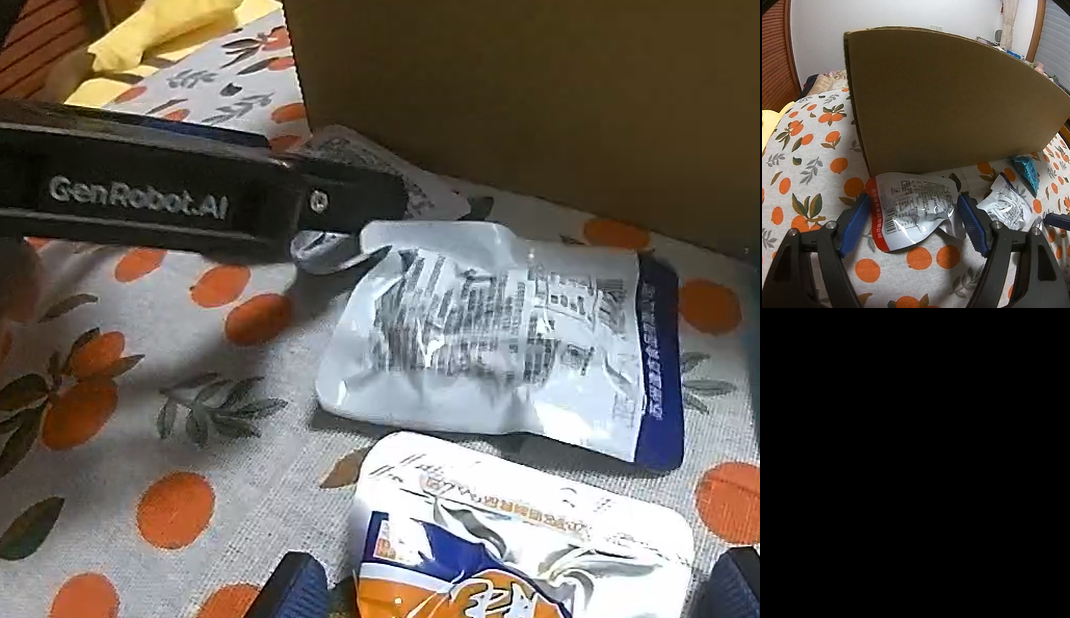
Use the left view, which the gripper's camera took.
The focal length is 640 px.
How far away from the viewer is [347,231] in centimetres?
17.1

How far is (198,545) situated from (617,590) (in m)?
0.091

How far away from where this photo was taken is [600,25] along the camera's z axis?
151 mm

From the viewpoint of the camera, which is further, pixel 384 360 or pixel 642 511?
pixel 384 360

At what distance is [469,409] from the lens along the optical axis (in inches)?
5.40

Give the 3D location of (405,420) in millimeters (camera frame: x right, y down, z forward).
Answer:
(5, 25, 142)

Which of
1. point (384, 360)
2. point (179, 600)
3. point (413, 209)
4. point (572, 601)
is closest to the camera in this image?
point (572, 601)

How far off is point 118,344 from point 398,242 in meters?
0.095

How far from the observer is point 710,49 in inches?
5.30

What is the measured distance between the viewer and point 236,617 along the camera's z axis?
0.121 m

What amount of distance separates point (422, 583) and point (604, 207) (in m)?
0.135

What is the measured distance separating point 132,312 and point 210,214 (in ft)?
0.324

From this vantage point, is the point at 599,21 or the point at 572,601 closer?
the point at 572,601

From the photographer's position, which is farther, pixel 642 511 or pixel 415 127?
pixel 415 127

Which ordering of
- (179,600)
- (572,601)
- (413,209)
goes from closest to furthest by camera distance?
(572,601) → (179,600) → (413,209)

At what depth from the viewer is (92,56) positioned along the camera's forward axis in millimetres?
563

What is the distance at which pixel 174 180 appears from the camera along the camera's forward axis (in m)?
0.113

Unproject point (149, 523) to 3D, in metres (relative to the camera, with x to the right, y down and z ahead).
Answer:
(-0.057, 0.048, 0.141)

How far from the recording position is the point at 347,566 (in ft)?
0.409

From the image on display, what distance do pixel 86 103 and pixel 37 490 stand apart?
466mm

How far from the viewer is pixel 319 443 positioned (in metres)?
0.149

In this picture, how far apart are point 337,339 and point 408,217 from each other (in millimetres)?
64

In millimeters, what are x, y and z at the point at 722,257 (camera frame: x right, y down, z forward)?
(102, -18, 172)
